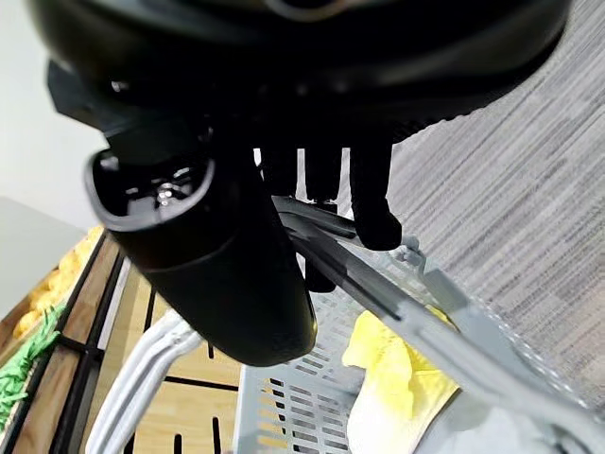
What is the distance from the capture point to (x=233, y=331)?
0.08m

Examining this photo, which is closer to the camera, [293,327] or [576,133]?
[293,327]

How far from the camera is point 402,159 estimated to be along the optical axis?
3.356 ft

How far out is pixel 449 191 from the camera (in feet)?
2.66

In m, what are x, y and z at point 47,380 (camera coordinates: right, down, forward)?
(-0.444, 0.255, 0.493)

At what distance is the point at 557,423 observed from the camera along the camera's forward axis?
0.380 ft

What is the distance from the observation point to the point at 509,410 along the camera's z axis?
10.8cm

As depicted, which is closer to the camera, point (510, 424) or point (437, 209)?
point (510, 424)

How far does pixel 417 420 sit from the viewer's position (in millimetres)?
254

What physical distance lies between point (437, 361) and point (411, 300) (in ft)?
0.08

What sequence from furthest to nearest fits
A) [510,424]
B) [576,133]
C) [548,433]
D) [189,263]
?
[576,133]
[510,424]
[548,433]
[189,263]

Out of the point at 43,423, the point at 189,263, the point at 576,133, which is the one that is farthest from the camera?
the point at 576,133

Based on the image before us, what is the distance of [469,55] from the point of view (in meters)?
0.05

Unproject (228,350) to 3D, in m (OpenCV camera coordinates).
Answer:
(-0.022, 0.035, 0.087)

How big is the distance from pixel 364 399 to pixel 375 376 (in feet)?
0.10

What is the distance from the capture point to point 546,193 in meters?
0.62

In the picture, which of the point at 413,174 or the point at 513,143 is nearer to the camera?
the point at 513,143

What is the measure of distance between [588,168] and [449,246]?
30.8 centimetres

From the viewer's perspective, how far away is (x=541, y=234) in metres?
0.60

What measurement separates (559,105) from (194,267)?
950 millimetres

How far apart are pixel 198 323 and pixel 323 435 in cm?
25.9

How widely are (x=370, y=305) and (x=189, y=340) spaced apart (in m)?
0.08

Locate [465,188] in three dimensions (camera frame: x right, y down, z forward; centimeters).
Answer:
(44.5, -12.6, 77.6)
